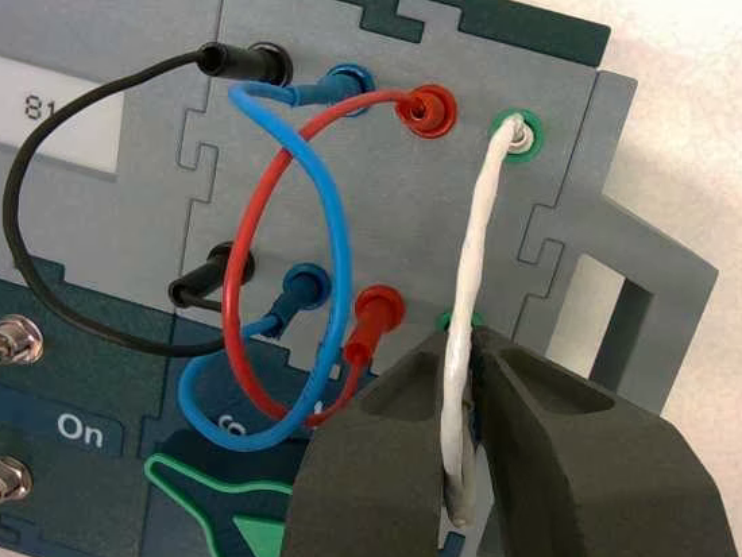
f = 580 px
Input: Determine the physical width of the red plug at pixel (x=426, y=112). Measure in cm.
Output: Approx. 1.4cm
